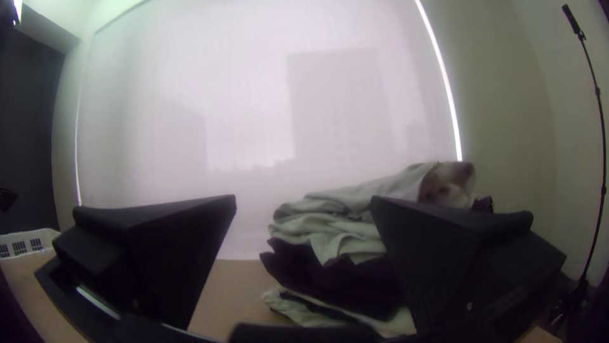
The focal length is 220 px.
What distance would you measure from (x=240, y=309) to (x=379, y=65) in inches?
31.52

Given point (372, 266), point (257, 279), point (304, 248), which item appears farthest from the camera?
point (257, 279)

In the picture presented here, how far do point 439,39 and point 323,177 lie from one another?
705 mm

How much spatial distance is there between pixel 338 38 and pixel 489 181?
0.718 m

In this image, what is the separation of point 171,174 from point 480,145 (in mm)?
1073

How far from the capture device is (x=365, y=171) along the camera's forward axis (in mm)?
671

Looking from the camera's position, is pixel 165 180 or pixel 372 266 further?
pixel 165 180

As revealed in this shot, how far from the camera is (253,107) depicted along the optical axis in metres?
0.692

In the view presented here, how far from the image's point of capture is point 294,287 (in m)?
0.261

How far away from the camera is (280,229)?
311 mm

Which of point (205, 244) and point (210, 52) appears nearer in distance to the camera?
point (205, 244)

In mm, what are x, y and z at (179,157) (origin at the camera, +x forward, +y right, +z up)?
(681, -445, -43)

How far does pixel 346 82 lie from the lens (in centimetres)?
69.7

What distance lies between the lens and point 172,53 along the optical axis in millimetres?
722

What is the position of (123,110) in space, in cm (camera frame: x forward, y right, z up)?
(70.7, -80.4, 15.7)

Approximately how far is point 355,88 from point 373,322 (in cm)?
65.6

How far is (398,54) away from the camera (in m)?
0.706

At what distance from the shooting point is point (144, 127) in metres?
0.695

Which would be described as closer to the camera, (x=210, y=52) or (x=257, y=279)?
(x=257, y=279)

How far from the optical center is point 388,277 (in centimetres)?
17.8

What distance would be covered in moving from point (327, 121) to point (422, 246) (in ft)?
2.084

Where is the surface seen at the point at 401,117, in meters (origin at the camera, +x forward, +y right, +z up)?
(0.685, 0.325, 0.095)

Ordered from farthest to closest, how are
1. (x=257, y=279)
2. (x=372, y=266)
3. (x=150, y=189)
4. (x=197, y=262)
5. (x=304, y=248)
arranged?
(x=150, y=189) → (x=257, y=279) → (x=304, y=248) → (x=372, y=266) → (x=197, y=262)
